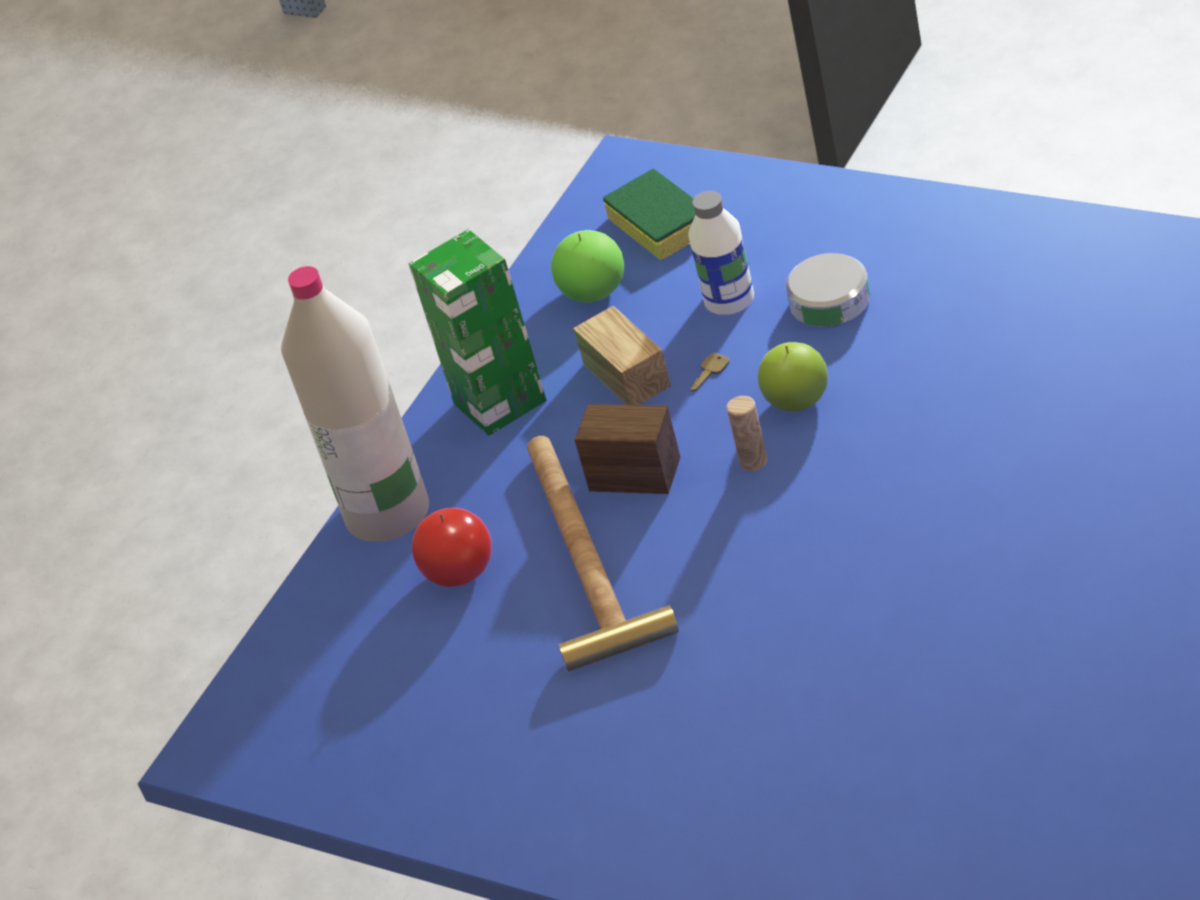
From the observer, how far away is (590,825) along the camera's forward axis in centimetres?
247.2

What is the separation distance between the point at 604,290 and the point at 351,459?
393mm

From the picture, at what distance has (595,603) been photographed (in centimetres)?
263.8

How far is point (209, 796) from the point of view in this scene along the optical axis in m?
2.590

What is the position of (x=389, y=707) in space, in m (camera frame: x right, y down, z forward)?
(-0.197, 0.242, 2.626)

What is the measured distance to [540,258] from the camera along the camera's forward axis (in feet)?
10.083

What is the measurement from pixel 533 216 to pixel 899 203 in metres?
1.440

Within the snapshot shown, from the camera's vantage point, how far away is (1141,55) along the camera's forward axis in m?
4.371

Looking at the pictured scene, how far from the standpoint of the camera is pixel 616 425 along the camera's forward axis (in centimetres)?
273.7

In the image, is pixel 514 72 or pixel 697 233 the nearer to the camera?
pixel 697 233

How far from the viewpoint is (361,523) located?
2782mm

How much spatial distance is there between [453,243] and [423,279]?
0.173ft

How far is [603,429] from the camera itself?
107.75 inches

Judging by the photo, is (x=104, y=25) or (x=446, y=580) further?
(x=104, y=25)

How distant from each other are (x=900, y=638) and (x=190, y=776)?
672 mm

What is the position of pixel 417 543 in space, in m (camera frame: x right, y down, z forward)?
(-0.176, 0.090, 2.694)
